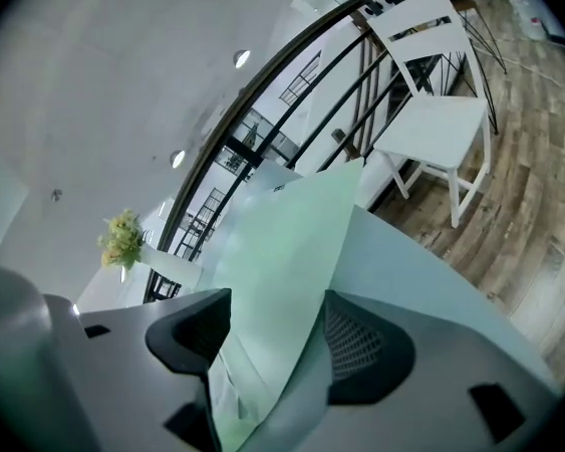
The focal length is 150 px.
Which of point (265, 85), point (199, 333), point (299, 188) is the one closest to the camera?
point (199, 333)

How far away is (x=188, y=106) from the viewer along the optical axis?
2824 mm

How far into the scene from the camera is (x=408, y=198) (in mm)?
769

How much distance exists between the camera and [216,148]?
2.078 feet

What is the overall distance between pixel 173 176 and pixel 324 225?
563.5cm

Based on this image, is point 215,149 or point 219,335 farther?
point 215,149

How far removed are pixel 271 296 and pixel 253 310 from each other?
4.2cm

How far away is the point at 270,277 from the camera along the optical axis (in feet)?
0.48

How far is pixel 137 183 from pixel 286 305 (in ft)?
15.45

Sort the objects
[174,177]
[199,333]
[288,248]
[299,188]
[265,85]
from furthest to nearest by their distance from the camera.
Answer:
[174,177], [265,85], [299,188], [288,248], [199,333]

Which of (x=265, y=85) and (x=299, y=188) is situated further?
(x=265, y=85)

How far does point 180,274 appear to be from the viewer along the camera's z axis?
1.536 feet

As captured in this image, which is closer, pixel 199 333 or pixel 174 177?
pixel 199 333

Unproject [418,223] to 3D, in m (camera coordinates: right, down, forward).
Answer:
(0.745, -0.004, 0.673)

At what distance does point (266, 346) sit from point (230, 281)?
0.369 ft

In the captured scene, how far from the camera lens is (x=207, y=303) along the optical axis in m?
0.07

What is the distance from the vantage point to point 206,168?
0.67m

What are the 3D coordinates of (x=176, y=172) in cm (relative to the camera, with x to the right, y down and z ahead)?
(-346.3, -172.2, 413.4)

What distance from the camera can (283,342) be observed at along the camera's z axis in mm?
117

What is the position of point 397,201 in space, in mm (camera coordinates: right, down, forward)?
(731, -147, 826)

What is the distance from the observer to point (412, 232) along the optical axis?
684 millimetres

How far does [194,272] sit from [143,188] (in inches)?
170.85

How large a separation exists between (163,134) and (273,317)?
15.870 feet
